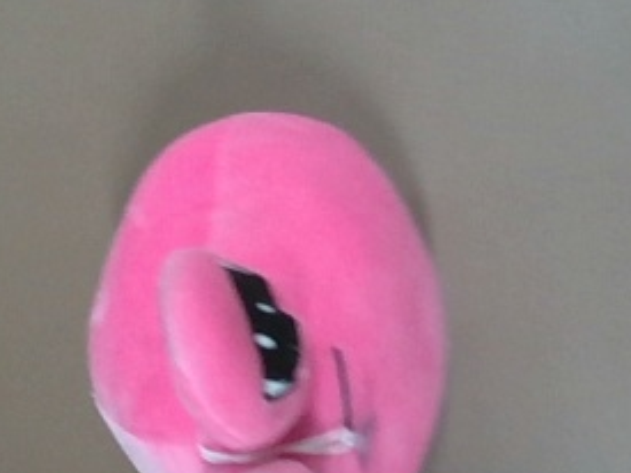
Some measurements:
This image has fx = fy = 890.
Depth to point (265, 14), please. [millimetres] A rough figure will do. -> Roughly 416 mm
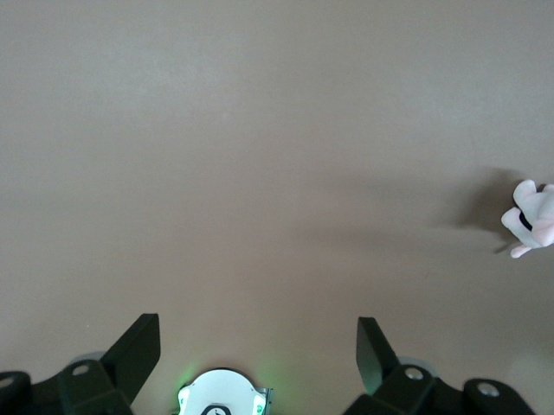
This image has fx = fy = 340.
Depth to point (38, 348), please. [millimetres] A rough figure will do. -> Roughly 678 mm
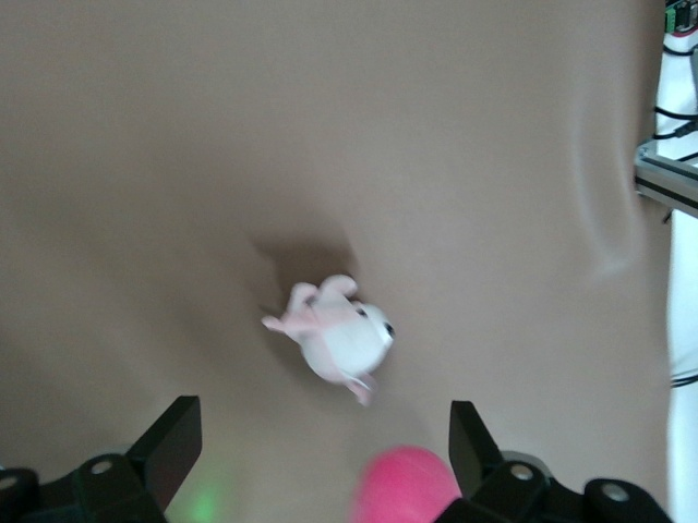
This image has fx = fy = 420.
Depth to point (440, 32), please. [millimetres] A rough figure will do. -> Roughly 467 mm
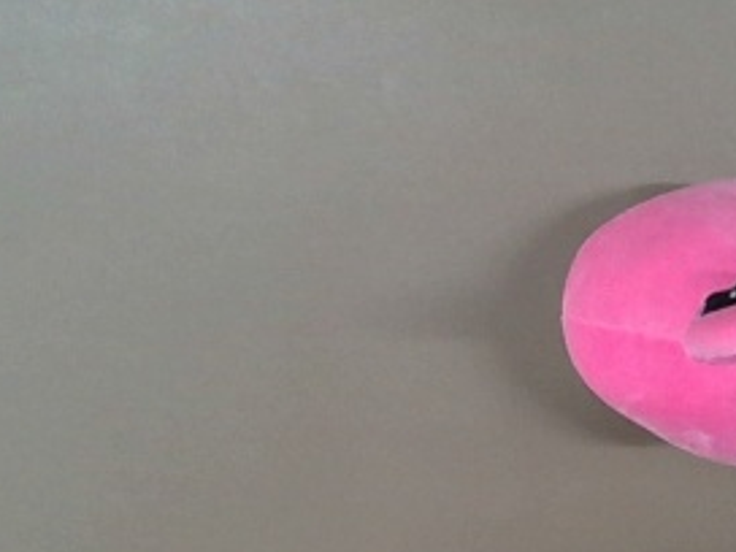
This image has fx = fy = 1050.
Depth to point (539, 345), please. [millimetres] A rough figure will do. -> Roughly 612 mm
